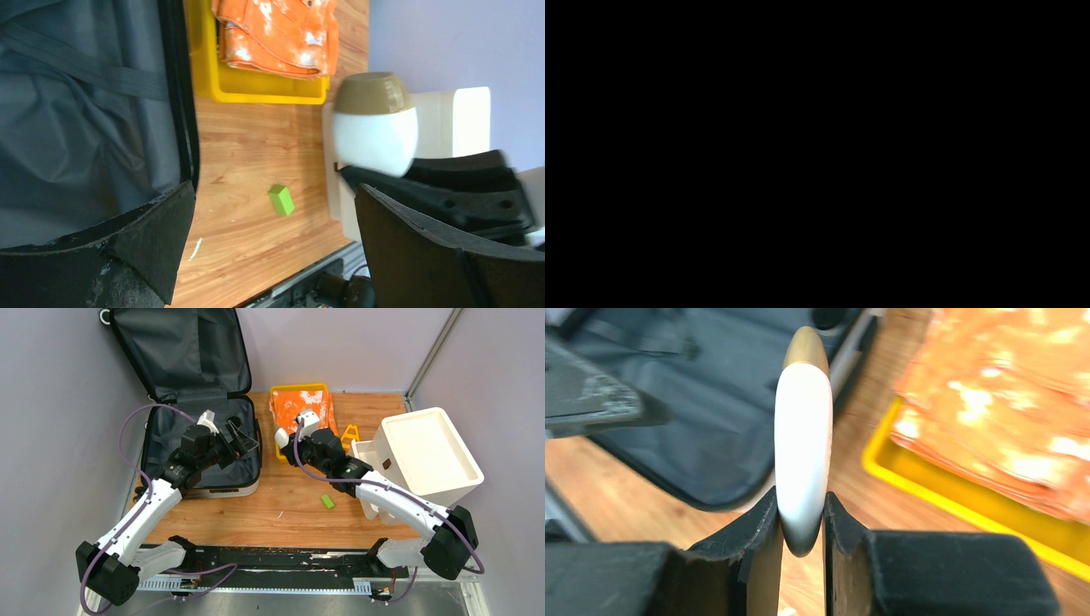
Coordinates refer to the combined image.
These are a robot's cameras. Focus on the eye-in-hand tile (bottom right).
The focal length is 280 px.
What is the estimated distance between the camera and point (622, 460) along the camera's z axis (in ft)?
1.01

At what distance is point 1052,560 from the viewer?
0.802 feet

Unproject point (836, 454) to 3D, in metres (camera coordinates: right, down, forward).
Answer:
(0.030, -0.009, 0.384)

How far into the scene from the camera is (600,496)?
453 millimetres

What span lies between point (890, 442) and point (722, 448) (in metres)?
0.22

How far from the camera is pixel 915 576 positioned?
3.1 cm

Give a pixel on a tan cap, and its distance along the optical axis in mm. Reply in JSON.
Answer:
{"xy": [806, 349], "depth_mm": 110}

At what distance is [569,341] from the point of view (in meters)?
0.41

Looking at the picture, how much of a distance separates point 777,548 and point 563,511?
53.5 cm

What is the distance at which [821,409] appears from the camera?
0.10 m

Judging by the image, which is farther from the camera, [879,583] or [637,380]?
[637,380]

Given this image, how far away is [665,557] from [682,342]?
544mm

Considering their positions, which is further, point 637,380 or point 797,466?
point 637,380

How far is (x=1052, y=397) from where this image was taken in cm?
26.7

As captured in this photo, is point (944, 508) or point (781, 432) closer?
point (781, 432)

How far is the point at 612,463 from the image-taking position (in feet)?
1.53

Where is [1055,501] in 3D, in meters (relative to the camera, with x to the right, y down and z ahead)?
(0.199, 0.034, 0.226)

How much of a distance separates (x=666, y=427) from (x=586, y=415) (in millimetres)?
203
